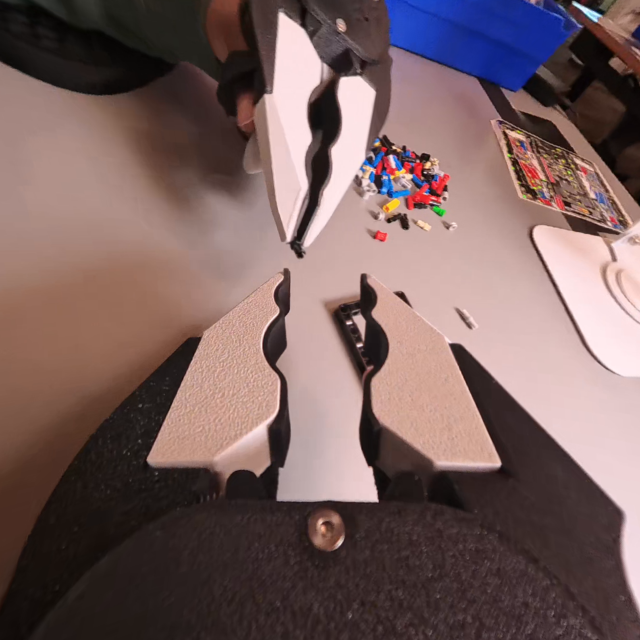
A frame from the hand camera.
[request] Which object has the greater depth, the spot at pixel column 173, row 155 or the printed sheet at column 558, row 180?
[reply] the printed sheet at column 558, row 180
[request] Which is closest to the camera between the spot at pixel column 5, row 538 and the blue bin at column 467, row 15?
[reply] the spot at pixel column 5, row 538
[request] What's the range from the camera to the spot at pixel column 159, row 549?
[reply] 0.050 metres
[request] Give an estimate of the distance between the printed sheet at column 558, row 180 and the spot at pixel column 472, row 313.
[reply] 0.316 metres
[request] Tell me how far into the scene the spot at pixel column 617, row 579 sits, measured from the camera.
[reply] 0.049 metres
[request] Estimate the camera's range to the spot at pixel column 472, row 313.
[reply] 0.251 metres
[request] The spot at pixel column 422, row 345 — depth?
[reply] 0.092 metres
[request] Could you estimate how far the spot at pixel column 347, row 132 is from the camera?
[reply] 0.165 metres
